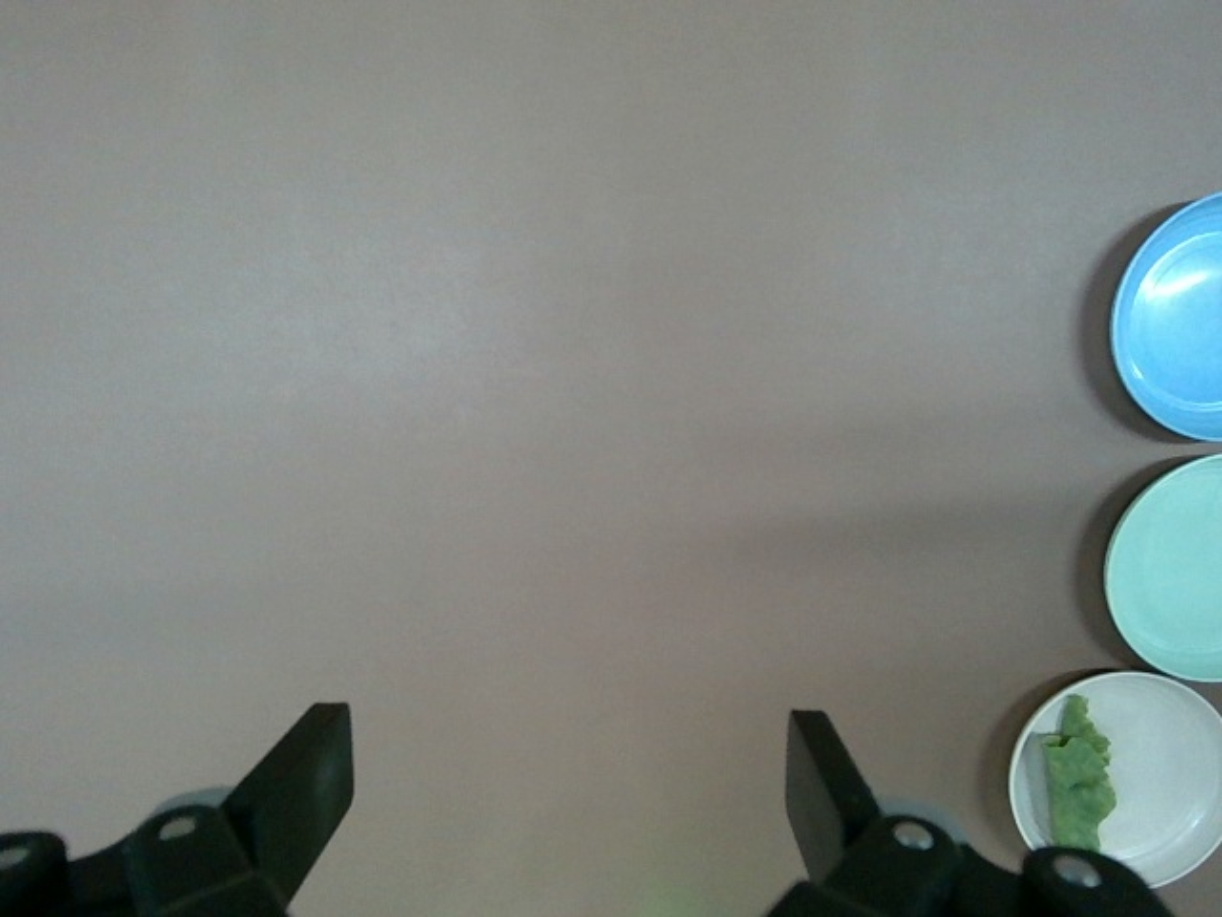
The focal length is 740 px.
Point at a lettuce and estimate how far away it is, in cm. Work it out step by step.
Pixel: (1079, 774)
Edges: (1045, 778), (1108, 770)
Size in the image = sqrt((1108 - 1045)**2 + (778 - 770)**2) = 64 px
Actual size ~ 5.3 cm
Distance = focal length * actual size / size in the image = 740 * 5.3 / 64 = 61.3 cm
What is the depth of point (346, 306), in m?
0.609
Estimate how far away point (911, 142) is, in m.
0.588
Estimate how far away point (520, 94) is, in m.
0.585
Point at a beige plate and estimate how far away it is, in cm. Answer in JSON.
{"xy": [1163, 767], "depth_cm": 65.1}
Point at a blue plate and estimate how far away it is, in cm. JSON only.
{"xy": [1179, 314], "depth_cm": 59.7}
